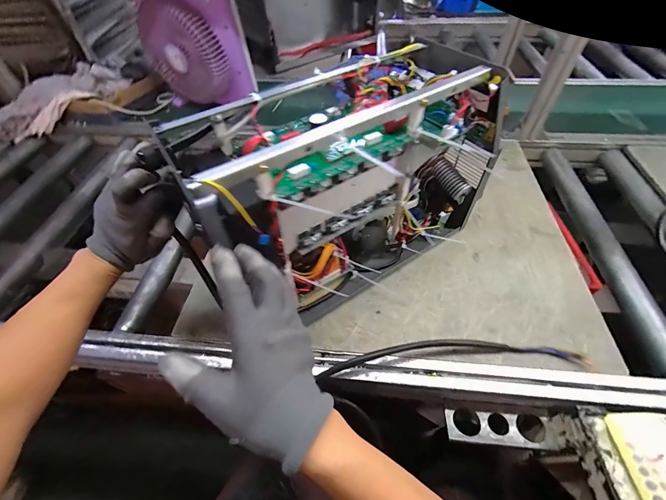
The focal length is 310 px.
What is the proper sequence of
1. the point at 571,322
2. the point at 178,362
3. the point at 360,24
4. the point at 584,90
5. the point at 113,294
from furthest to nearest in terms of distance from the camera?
the point at 360,24
the point at 584,90
the point at 113,294
the point at 571,322
the point at 178,362

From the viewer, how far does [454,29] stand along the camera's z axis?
1484mm

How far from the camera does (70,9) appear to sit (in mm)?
1051

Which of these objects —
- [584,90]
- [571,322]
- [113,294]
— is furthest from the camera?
[584,90]

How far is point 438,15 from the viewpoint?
1.482 metres

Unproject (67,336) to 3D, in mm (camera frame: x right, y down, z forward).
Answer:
(-289, 94, 336)

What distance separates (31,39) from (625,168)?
1.818 meters

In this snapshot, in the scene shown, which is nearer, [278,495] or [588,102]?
[278,495]

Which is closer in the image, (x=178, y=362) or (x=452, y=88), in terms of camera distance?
(x=178, y=362)

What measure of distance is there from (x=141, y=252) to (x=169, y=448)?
3.318 ft

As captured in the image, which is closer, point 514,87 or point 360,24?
point 514,87

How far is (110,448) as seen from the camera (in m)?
0.985

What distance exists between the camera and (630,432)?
0.379 meters

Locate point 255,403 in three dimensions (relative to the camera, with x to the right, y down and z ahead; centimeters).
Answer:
(-5.3, 10.4, 21.0)

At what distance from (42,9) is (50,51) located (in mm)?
131

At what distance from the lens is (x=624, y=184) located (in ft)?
2.561

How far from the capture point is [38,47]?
103.8 centimetres

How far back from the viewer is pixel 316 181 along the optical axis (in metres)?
0.356

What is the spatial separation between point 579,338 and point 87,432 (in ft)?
4.250

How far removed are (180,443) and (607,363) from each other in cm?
124.2

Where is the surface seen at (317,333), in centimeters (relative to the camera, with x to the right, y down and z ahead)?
(-2.4, 13.4, 49.5)

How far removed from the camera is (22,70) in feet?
2.897

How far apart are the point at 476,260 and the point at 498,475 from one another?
0.407 meters
